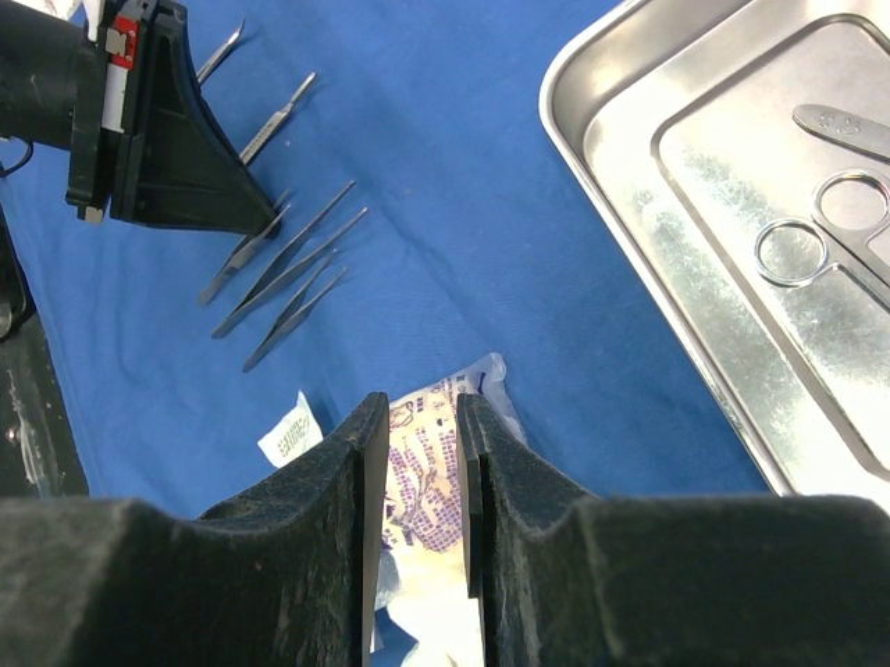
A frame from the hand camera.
The straight-line distance between the gripper tips and the tray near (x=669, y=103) is 189 mm.
